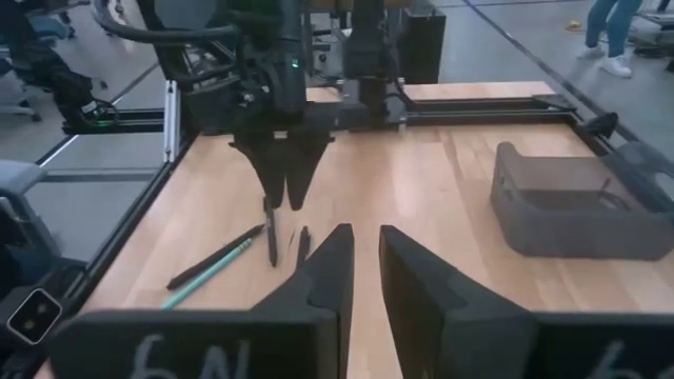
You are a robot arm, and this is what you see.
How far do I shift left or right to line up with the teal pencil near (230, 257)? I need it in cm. 14.7 to the left
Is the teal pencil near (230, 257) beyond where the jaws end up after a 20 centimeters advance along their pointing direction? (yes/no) Yes.
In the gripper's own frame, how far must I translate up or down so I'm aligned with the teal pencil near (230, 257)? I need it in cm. 17.9 down
